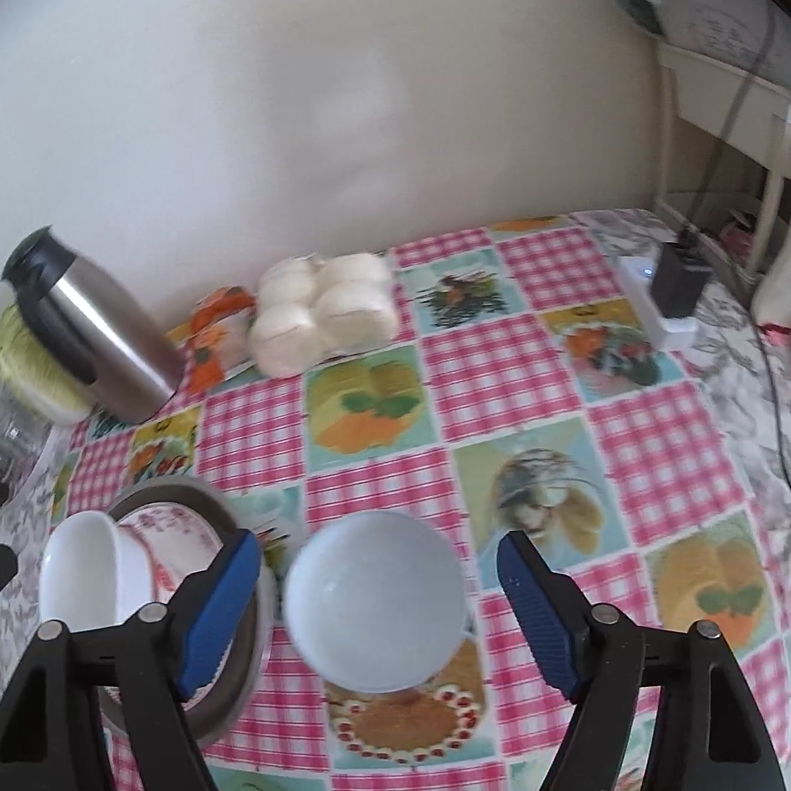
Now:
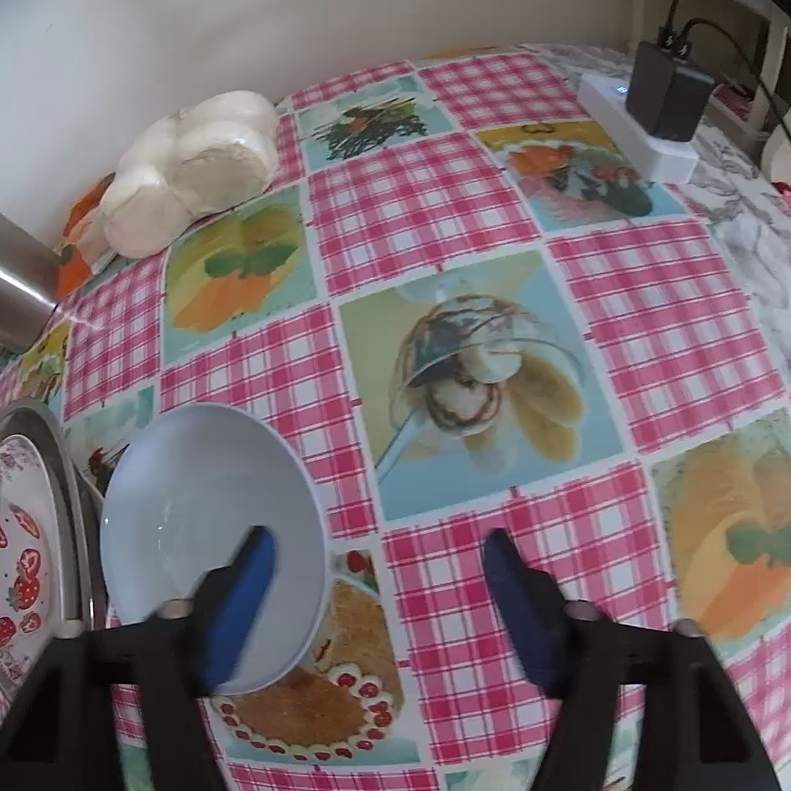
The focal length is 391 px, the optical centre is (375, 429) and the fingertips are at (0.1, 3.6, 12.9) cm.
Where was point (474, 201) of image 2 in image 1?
[541, 379]
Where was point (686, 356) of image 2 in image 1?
[672, 483]
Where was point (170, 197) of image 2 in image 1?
[316, 338]
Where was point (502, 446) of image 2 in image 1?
[554, 545]
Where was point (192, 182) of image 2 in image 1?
[336, 330]
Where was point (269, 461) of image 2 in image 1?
[428, 548]
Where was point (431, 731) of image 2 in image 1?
[504, 730]
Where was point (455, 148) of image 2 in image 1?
[527, 329]
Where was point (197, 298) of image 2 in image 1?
[337, 425]
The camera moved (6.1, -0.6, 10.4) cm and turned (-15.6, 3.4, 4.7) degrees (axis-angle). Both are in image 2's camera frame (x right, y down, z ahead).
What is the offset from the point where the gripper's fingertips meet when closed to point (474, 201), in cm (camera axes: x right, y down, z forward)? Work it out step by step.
Match in image 1: (541, 379)
Lens distortion: too large to triangulate
Estimated depth ≈ 19.7 cm
Right of the camera ≈ 5.9 cm
Down from the camera ≈ -13.5 cm
Offset = (right, down, depth) - fingertips = (5.9, -13.5, 19.7) - (0.1, 3.6, 12.9) = (5.8, -17.1, 6.8) cm
Between the fingers? no
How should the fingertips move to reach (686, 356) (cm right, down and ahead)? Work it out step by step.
Match in image 1: (672, 483)
Lens distortion: too large to triangulate
Estimated depth ≈ 15.0 cm
Right of the camera ≈ 15.9 cm
Down from the camera ≈ -3.7 cm
Offset = (right, down, depth) - fingertips = (15.9, -3.7, 15.0) - (0.1, 3.6, 12.9) = (15.8, -7.3, 2.1) cm
Between the fingers? no
